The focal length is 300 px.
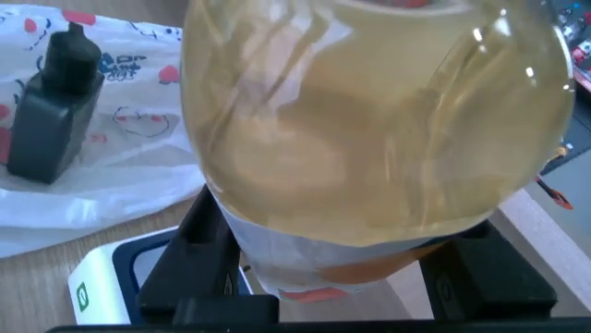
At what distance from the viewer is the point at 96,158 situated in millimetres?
306

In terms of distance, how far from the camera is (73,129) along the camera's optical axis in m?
0.235

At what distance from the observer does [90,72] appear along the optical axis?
0.227 m

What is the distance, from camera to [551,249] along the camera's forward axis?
0.904ft

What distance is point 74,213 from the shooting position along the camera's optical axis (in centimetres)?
22.4

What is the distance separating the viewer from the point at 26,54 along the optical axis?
0.844ft

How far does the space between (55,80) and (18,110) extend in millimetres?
32

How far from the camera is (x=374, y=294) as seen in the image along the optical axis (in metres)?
0.471

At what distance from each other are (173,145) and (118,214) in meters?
0.154

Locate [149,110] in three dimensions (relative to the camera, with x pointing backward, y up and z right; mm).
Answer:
(-382, 70, -183)

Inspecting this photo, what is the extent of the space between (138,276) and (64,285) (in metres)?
0.091

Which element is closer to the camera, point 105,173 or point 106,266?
point 106,266

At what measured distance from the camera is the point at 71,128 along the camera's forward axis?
230mm

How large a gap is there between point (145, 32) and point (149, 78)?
6.6cm

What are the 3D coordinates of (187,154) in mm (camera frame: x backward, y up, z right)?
(-392, 16, -137)

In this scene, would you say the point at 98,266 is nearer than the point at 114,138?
Yes

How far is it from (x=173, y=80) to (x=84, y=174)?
0.525 ft

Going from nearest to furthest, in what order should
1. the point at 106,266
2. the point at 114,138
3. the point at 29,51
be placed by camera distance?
the point at 106,266, the point at 29,51, the point at 114,138

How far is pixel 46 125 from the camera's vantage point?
218mm

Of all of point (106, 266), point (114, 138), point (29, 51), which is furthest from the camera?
point (114, 138)

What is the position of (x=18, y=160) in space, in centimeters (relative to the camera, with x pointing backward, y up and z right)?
(-23.7, 0.5, -21.7)

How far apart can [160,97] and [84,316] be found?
262mm

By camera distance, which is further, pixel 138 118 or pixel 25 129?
pixel 138 118
